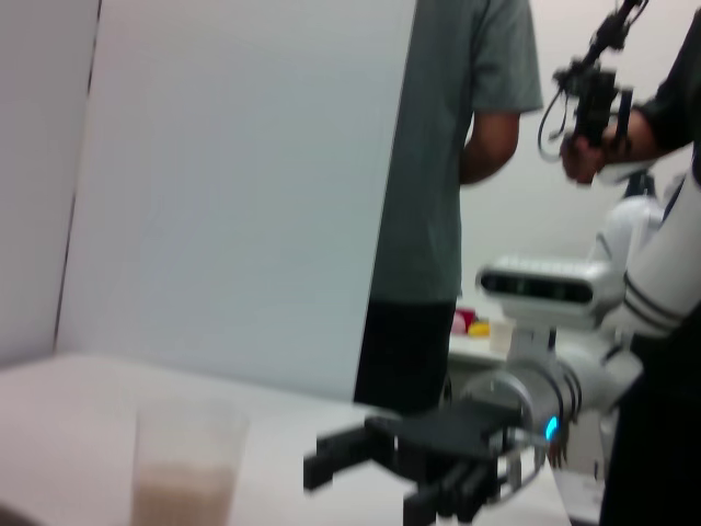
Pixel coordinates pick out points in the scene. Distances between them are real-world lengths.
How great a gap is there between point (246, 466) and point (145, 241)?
1.313 ft

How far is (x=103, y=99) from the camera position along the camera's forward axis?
2.754 ft

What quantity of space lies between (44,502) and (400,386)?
0.61m

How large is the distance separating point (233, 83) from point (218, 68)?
0.087ft

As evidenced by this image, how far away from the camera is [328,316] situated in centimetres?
81.5

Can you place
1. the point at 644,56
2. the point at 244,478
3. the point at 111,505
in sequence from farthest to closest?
the point at 644,56
the point at 244,478
the point at 111,505

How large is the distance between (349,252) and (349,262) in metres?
0.01

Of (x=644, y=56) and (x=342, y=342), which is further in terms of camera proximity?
(x=644, y=56)

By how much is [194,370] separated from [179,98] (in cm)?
33.6

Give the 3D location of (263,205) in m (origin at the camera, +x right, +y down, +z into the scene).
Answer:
(-0.098, -0.075, 0.819)

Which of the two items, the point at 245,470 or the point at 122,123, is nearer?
the point at 245,470

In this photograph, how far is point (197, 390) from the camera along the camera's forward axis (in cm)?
72.6

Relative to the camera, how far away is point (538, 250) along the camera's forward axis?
2.32 meters

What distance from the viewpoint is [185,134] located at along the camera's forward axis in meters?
0.83

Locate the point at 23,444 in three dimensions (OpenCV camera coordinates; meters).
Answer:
(-0.239, 0.134, 0.505)

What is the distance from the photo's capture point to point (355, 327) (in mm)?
812

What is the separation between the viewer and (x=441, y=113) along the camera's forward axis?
2.971 feet

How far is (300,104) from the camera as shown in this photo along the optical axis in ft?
2.64

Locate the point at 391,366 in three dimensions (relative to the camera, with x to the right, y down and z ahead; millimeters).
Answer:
(70, 146, 969)

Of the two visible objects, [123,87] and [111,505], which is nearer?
[111,505]

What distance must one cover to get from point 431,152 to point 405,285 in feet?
0.62

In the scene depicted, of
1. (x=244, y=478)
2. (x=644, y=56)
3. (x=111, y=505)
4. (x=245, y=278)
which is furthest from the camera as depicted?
(x=644, y=56)

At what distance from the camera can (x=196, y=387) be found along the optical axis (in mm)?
741
